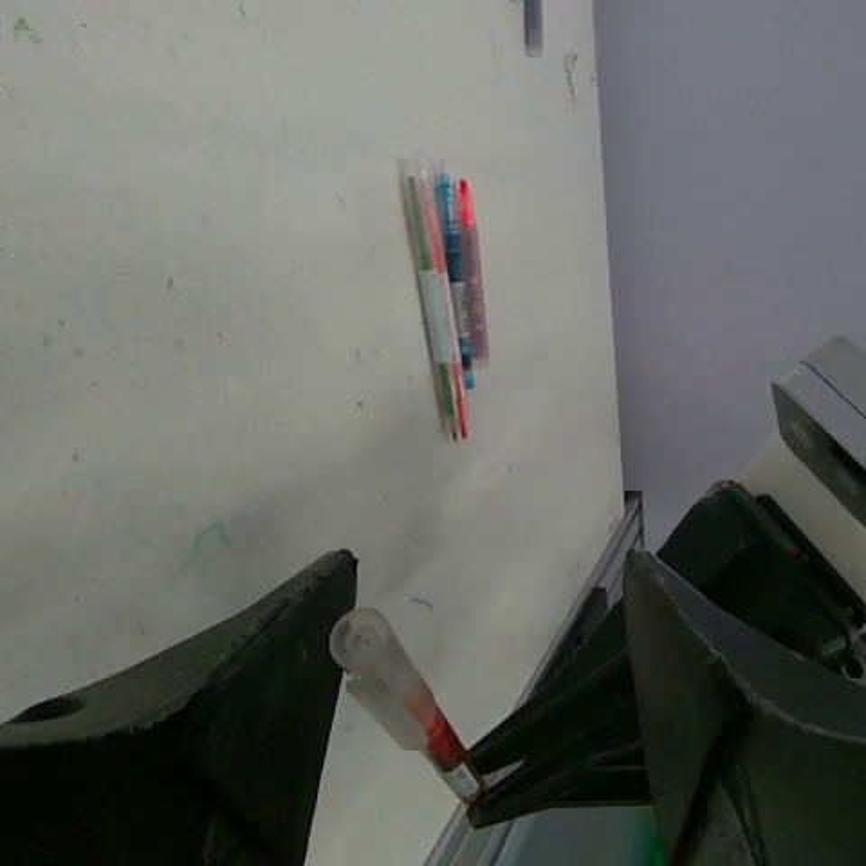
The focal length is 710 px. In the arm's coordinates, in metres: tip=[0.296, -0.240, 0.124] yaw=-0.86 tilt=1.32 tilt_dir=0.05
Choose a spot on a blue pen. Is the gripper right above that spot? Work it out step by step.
Blue pen: pixel (444, 188)
Where the gripper would land: (97, 530)
Error right in the picture ≈ 0.189 m
Error up in the picture ≈ 0.164 m
Picture right, in the arm's axes = (cos(yaw), sin(yaw)) = (cos(-0.86), sin(-0.86)) = (0.652, -0.758)
Picture up, in the arm's axes = (-sin(yaw), cos(yaw)) = (0.758, 0.652)
Move = error right × picture right + error up × picture up = 0.189 × (0.652, -0.758) + 0.164 × (0.758, 0.652) = (0.248, -0.036) m
Target = tip + move = (0.296, -0.240) + (0.248, -0.036) = (0.544, -0.276) m
Distance to move = √(0.248² + (-0.036)²) = 0.251 m
Lined up (within 0.02 m)? 0.251 ≥ 0.02, so no
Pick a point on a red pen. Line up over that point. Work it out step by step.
Red pen: pixel (469, 233)
Where the gripper would land: (97, 530)
Error right in the picture ≈ 0.215 m
Error up in the picture ≈ 0.147 m
Picture right, in the arm's axes = (cos(yaw), sin(yaw)) = (cos(-0.86), sin(-0.86)) = (0.652, -0.758)
Picture up, in the arm's axes = (-sin(yaw), cos(yaw)) = (0.758, 0.652)
Move = error right × picture right + error up × picture up = 0.215 × (0.652, -0.758) + 0.147 × (0.758, 0.652) = (0.252, -0.067) m
Target = tip + move = (0.296, -0.240) + (0.252, -0.067) = (0.548, -0.307) m
Distance to move = √(0.252² + (-0.067)²) = 0.261 m
Lined up already (within 0.02 m)? 0.261 ≥ 0.02, so no
